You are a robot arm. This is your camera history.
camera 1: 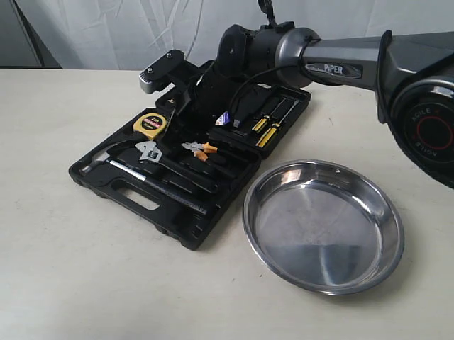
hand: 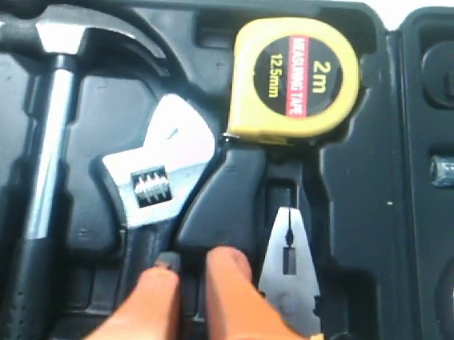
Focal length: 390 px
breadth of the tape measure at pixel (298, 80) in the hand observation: 5.4 cm.
